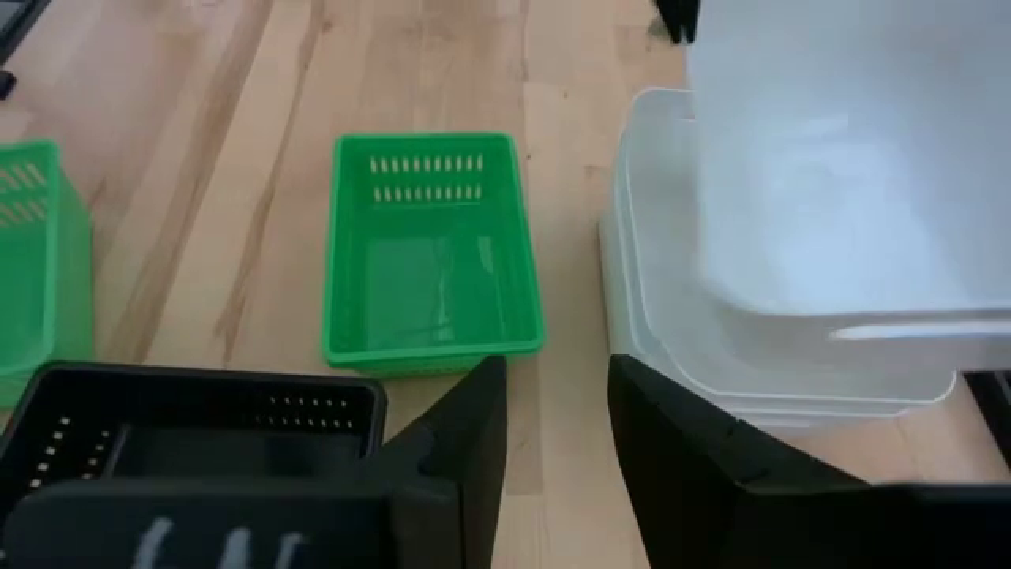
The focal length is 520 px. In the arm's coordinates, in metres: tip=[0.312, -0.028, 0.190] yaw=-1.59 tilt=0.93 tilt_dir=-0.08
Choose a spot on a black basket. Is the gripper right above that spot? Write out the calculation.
Black basket: pixel (106, 421)
Going straight down, the gripper lands at: (497, 513)
Error right in the picture ≈ -0.195 m
Error up in the picture ≈ 0.033 m
Picture right, in the arm's axes = (cos(yaw), sin(yaw)) = (cos(-1.59), sin(-1.59)) = (-0.019, -1.000)
Picture up, in the arm's axes = (-sin(yaw), cos(yaw)) = (1.000, -0.019)
Move = error right × picture right + error up × picture up = -0.195 × (-0.019, -1.000) + 0.033 × (1.000, -0.019) = (0.037, 0.194) m
New position = tip + move = (0.312, -0.028) + (0.037, 0.194) = (0.349, 0.166) m
Distance to move = √(0.037² + 0.194²) = 0.197 m
Lined up (within 0.02 m)? 0.197 ≥ 0.02, so no
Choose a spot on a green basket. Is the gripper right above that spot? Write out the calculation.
Green basket: pixel (433, 297)
Going straight down, the gripper lands at: (497, 513)
Error right in the picture ≈ -0.043 m
Error up in the picture ≈ 0.124 m
Picture right, in the arm's axes = (cos(yaw), sin(yaw)) = (cos(-1.59), sin(-1.59)) = (-0.019, -1.000)
Picture up, in the arm's axes = (-sin(yaw), cos(yaw)) = (1.000, -0.019)
Move = error right × picture right + error up × picture up = -0.043 × (-0.019, -1.000) + 0.124 × (1.000, -0.019) = (0.125, 0.041) m
New position = tip + move = (0.312, -0.028) + (0.125, 0.041) = (0.437, 0.013) m
Distance to move = √(0.125² + 0.041²) = 0.132 m
Lined up (within 0.02 m)? 0.132 ≥ 0.02, so no
